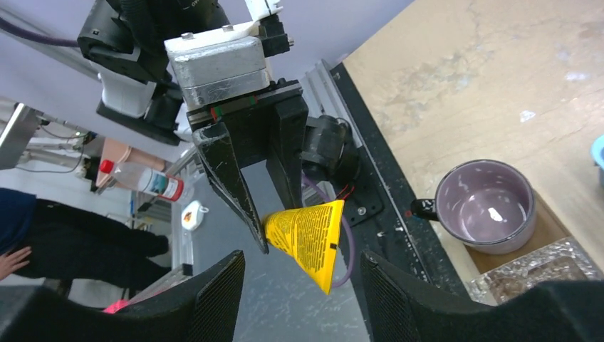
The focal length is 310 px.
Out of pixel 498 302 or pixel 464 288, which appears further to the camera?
pixel 464 288

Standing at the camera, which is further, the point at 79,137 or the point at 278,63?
the point at 79,137

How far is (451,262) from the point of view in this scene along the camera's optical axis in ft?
1.359

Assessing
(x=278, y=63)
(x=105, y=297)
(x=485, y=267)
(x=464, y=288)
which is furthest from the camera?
(x=105, y=297)

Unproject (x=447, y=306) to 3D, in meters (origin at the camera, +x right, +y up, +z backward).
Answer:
(0.031, -0.030, -0.069)

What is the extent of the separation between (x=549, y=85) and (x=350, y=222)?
0.340 metres

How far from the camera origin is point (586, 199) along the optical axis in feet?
1.133

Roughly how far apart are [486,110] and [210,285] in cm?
47.7

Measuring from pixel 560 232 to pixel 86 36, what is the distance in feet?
1.589

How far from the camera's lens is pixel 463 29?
1.694ft

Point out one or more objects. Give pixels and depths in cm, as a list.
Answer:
- tray [552,217]: 33.8 cm

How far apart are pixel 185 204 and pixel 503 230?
2.481 feet

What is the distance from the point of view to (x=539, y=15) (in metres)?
0.445

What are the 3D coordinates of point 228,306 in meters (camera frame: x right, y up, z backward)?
(-0.028, -0.046, -0.109)

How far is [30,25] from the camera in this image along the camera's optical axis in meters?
0.524

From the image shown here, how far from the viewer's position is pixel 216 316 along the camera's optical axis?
94 millimetres

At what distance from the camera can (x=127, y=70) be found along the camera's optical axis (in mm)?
265

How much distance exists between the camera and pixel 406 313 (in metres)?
0.080
